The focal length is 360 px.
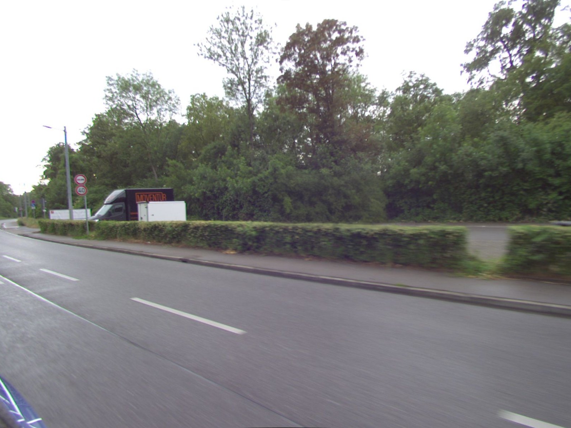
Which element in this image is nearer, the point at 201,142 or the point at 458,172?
the point at 458,172

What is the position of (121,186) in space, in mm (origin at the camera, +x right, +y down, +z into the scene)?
(-23305, -3884, 50791)

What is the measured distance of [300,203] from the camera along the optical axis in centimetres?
2774

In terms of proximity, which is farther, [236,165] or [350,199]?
[236,165]

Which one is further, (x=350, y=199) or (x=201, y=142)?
(x=201, y=142)

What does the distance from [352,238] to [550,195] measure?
1775 cm

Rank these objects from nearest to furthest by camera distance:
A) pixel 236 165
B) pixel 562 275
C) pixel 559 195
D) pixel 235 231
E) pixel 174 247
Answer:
pixel 562 275, pixel 235 231, pixel 174 247, pixel 559 195, pixel 236 165

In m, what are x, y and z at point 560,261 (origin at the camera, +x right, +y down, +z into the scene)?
(4.86, 0.81, 6.25)

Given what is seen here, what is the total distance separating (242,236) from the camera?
1183cm

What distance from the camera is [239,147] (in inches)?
1356

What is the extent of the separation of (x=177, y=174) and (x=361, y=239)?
32.7m

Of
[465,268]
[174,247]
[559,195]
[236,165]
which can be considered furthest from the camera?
[236,165]

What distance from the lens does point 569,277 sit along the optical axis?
6048 millimetres

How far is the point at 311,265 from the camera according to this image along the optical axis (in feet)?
28.7

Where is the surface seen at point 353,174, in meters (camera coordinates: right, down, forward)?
(5.41, -3.05, 28.22)

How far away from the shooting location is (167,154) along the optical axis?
4474 centimetres

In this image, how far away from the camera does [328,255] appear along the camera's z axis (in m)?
9.37

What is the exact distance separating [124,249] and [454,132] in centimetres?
1941

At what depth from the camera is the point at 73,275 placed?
935cm

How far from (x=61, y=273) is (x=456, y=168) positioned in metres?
21.6

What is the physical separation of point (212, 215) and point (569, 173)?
27730 mm

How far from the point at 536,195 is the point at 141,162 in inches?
1886

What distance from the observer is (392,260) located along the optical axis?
8145mm
